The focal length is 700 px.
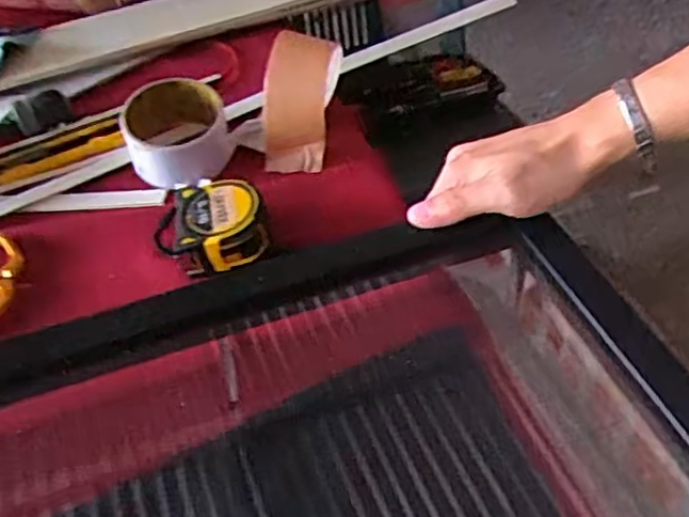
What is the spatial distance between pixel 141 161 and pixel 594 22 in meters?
1.905

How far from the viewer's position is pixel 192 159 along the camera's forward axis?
0.559 meters

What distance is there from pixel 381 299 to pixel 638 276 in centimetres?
28.5

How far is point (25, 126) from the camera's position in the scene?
2.075 ft

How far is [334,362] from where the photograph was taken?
18.47 inches

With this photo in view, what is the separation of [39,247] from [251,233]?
0.175 m

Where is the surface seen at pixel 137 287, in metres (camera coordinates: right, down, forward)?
(-0.150, 0.021, 0.508)

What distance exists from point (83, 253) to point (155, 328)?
14.4cm

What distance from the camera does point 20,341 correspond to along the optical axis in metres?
0.405

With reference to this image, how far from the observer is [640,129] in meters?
0.408

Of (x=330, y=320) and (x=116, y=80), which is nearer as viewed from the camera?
(x=330, y=320)

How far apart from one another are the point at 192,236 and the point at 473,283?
0.640 feet

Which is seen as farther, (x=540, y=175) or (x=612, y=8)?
(x=612, y=8)

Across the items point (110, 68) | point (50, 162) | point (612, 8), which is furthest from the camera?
point (612, 8)

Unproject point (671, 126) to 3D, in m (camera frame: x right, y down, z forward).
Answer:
(0.189, -0.076, 0.406)

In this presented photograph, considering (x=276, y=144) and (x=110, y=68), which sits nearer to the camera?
(x=276, y=144)

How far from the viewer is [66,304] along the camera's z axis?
1.662 feet

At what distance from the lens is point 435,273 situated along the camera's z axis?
468 millimetres

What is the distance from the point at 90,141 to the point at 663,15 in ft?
7.048

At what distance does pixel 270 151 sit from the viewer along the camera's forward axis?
57.6 centimetres

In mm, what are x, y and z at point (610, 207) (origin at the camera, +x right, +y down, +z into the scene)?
(235, -45, 620)

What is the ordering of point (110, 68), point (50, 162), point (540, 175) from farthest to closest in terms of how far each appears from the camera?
point (110, 68) > point (50, 162) > point (540, 175)

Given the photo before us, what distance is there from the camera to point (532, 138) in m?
0.433
